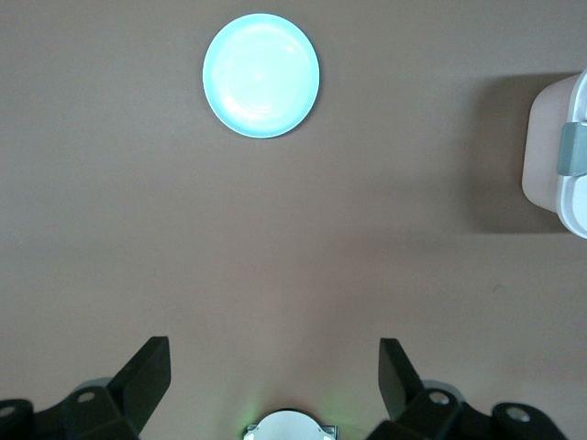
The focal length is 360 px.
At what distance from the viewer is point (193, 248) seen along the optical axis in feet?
2.117

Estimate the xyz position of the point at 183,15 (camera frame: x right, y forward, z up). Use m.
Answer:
(-0.178, 0.559, 0.331)

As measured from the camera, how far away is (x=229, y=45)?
0.559m

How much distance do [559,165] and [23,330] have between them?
956 mm

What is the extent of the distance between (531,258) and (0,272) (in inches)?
38.65

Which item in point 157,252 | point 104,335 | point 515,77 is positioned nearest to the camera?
point 515,77

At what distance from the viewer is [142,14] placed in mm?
561

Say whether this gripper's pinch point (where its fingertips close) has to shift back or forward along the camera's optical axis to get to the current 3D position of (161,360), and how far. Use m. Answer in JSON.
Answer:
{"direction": "back", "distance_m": 0.019}

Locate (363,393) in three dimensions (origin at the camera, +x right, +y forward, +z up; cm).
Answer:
(13.3, 69.8, -33.5)

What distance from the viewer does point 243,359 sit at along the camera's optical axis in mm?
692

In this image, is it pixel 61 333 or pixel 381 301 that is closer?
pixel 381 301

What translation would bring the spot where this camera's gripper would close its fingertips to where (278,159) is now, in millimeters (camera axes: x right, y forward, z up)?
(-20, 438, 172)

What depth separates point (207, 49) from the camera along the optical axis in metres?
0.569

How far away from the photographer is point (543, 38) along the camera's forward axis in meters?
0.541

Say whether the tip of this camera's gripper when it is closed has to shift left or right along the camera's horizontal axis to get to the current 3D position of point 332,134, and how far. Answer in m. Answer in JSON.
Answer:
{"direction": "right", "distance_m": 0.070}

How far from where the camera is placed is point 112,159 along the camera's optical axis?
61.6 centimetres

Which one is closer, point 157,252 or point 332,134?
point 332,134

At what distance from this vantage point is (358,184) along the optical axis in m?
0.606

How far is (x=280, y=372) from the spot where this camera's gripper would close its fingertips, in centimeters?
57.9

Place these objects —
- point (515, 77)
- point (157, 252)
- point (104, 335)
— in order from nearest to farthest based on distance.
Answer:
1. point (515, 77)
2. point (157, 252)
3. point (104, 335)

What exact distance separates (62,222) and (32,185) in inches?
3.21

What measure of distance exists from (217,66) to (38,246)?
1.544 feet

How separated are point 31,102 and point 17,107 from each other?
2.7 cm

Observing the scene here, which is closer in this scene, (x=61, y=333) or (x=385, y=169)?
(x=385, y=169)

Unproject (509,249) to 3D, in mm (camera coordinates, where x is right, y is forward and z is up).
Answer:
(373, 618, -45)

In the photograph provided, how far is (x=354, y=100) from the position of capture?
575 mm

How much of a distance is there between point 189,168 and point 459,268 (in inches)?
19.97
